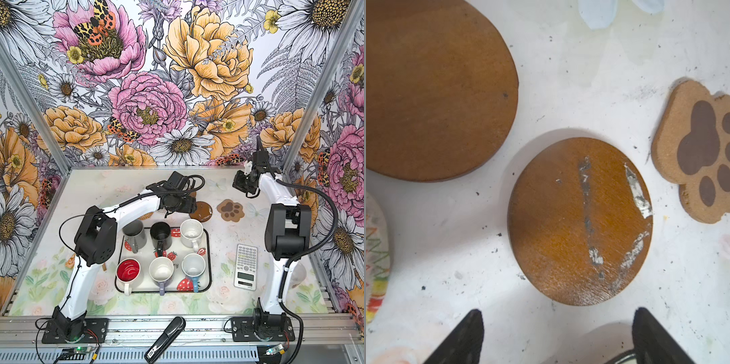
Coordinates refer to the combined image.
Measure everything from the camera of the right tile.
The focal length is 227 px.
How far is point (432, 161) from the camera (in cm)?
12.9
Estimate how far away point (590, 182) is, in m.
0.160
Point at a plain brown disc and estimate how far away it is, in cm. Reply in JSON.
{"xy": [407, 88], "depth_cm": 12.8}
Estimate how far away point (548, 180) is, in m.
0.150
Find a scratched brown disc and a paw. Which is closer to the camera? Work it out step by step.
Scratched brown disc: pixel (580, 220), depth ≈ 15.7 cm
Paw: pixel (705, 149), depth ≈ 20.3 cm
Comparison: 15.7 < 20.3
Closer to the camera: scratched brown disc
